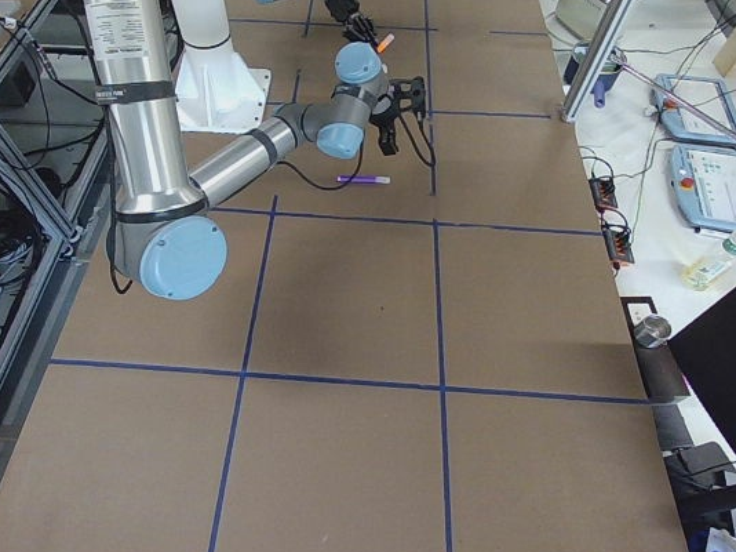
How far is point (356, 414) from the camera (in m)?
0.978
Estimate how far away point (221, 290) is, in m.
1.133
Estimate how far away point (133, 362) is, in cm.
103.8
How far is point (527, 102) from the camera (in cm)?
149.5
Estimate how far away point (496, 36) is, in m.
1.681
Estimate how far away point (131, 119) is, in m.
0.623
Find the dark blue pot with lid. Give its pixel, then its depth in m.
(608, 80), 1.640 m
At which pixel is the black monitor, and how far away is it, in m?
(728, 359), 0.860 m
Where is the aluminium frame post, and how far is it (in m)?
(614, 36), 1.205 m
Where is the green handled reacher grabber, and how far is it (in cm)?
(709, 119), 144.6 cm
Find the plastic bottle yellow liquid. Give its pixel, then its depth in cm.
(702, 271), 121.2 cm
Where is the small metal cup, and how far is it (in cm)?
(652, 331), 108.5 cm
